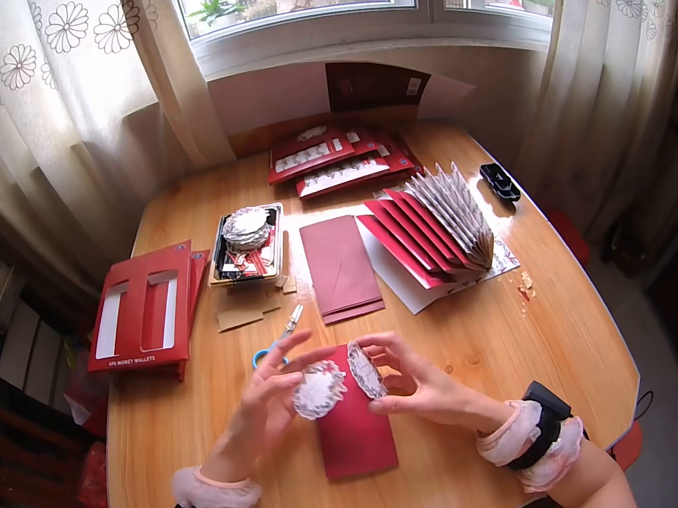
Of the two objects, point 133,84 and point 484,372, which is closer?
point 484,372

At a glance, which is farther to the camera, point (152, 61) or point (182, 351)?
point (152, 61)

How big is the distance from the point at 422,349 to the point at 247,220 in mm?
362

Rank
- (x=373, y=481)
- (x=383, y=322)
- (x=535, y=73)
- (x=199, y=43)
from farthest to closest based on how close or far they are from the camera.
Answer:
(x=535, y=73)
(x=199, y=43)
(x=383, y=322)
(x=373, y=481)

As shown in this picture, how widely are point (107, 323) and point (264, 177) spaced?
1.510ft

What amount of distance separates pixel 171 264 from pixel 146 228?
235 millimetres

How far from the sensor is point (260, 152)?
0.78m

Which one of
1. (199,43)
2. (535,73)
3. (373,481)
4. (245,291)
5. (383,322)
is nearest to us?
(373,481)

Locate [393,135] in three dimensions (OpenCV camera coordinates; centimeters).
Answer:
(13.0, -27.9, 71.3)

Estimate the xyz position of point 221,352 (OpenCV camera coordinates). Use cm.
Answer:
(-17.5, 14.7, 44.0)

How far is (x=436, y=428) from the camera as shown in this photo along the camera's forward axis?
1.125 feet

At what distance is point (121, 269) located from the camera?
0.50m

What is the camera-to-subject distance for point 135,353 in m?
0.39

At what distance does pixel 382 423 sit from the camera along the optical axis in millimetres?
357

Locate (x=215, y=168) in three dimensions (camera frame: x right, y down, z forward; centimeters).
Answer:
(-31.7, -22.2, 76.5)

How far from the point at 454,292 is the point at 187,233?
0.53m

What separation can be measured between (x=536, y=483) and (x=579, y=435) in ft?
0.24

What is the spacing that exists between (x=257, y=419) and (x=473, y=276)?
14.88 inches

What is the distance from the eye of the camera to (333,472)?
0.32m

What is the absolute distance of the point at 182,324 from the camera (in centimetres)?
42.1

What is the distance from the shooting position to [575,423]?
26.3cm

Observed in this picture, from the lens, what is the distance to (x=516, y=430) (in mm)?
264

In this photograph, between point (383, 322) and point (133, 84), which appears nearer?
point (383, 322)
